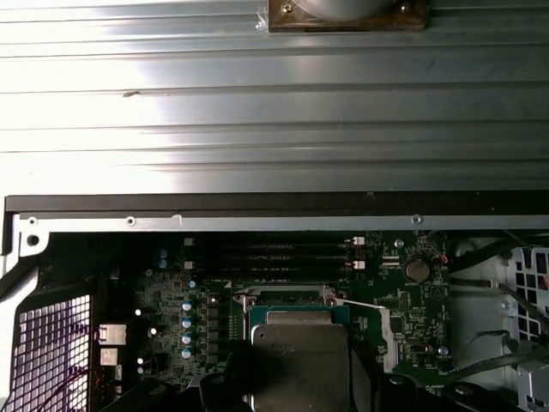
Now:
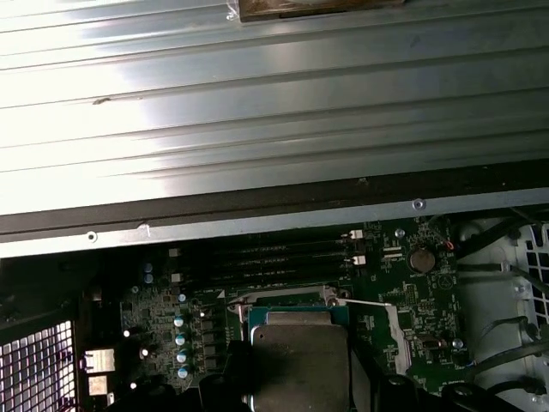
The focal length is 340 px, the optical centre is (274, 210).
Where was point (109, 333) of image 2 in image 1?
[122, 310]
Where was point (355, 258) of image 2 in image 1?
[355, 263]
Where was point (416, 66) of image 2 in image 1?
[429, 88]
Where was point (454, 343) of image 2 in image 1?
[439, 350]
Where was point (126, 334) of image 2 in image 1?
[138, 313]
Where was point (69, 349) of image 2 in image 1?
[87, 321]
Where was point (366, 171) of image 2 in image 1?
[372, 183]
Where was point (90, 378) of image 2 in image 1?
[102, 350]
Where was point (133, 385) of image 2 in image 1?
[140, 361]
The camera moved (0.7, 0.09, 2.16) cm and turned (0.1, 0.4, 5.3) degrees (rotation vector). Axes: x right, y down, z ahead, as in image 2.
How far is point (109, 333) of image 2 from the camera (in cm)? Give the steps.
Match in image 1: (122, 310)
Lens distortion: small
With the camera's turn undone = (122, 310) rotated by (-0.1, -0.4, -5.3) degrees = (129, 325)
Disparity in x = 129 − 109 = 20 px
Pixels from centre = 129 − 274 = -145 px
Depth = (focal length × move right − pixels from centre × move ahead) / disparity = (340 × 0.7 − (-145) × 2.16) / 20 = (238 − (-313.2)) / 20 = 551.2 / 20 = 27.6 cm
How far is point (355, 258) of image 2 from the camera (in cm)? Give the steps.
Match in image 1: (355, 263)
Lens distortion: small
With the camera's turn undone = (355, 263) rotated by (-0.1, -0.4, -5.3) degrees = (357, 256)
Disparity in x = 357 − 355 = 2 px, too small to triangulate
Depth by eye ≈ 26.9 cm
